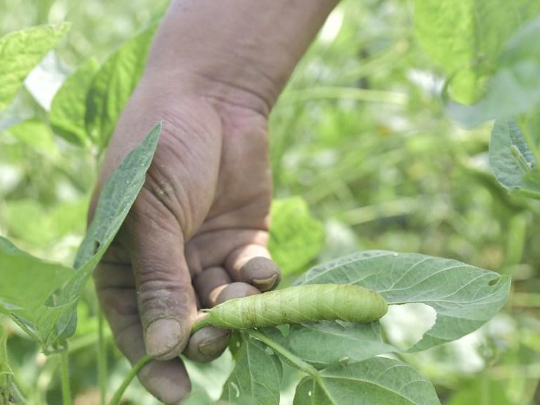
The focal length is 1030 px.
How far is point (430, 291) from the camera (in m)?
0.45
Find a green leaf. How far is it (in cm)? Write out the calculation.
Pixel: (400, 286)
Edge pixels: (271, 330), (508, 279)
Size in the image = √((508 − 271)² + (330 − 279)²) = 242 px
Physical size ≈ 10.5 cm
Depth = focal length × physical size / size in the image = 1030 × 10.5 / 242 = 44.7 cm
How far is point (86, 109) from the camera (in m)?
0.57
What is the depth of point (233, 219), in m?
0.59
